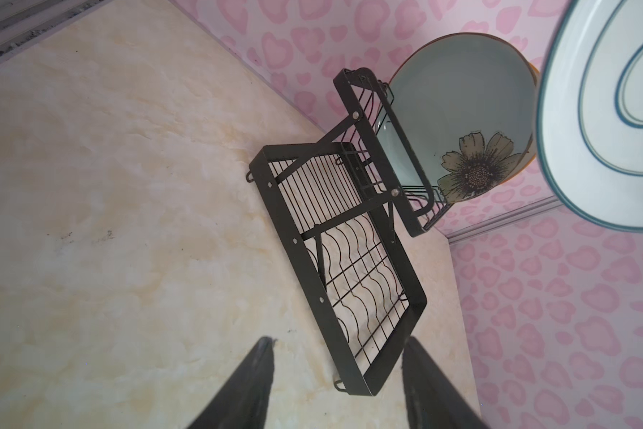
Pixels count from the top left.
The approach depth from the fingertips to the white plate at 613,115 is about 102 millimeters.
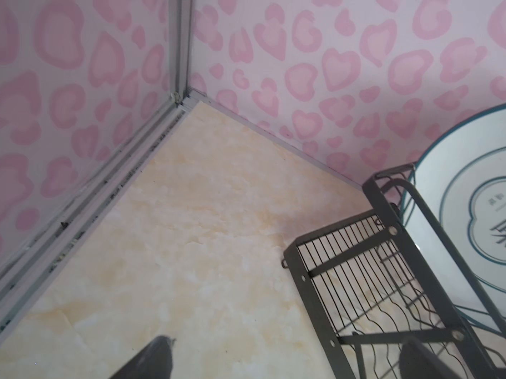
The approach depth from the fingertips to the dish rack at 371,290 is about 302 millimeters.
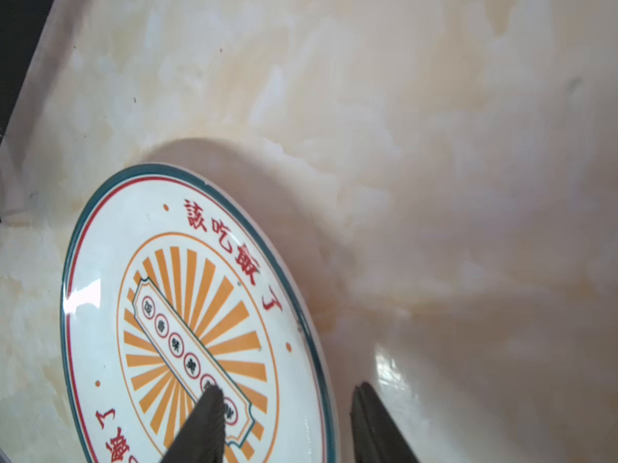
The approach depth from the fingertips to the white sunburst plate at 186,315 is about 63 millimeters.
